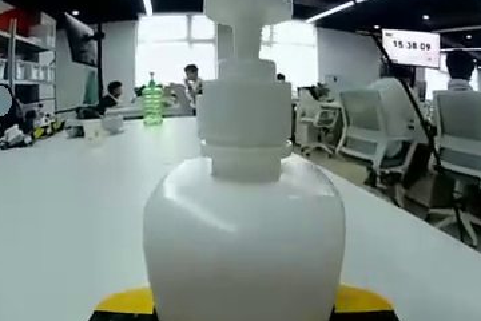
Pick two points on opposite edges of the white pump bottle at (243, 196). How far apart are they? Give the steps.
Actual size ≈ 5.8 cm
Opposite edges: (151, 196), (338, 196)
Apparent size = 338 − 151 = 187 px
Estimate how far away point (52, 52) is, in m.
4.107
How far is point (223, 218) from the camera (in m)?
0.074
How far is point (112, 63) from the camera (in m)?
5.507
